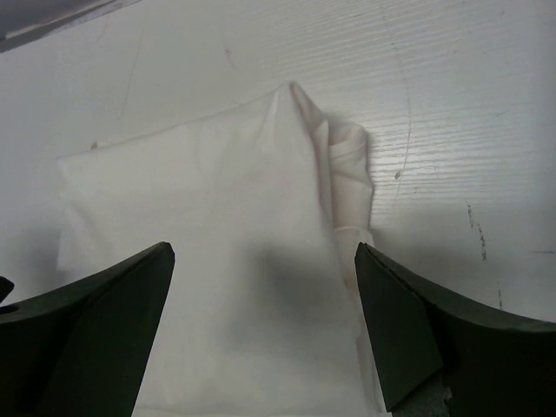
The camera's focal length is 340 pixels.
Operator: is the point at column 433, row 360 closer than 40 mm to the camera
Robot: No
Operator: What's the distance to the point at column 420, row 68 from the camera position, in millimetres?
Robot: That's 221 mm.
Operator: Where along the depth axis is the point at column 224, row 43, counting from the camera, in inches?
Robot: Approximately 10.7 in.
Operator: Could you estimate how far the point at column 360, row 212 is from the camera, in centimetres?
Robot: Somewhere near 23.8 cm.
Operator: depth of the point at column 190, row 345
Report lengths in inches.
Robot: Somewhere near 11.1 in.
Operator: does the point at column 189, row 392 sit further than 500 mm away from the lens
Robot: No
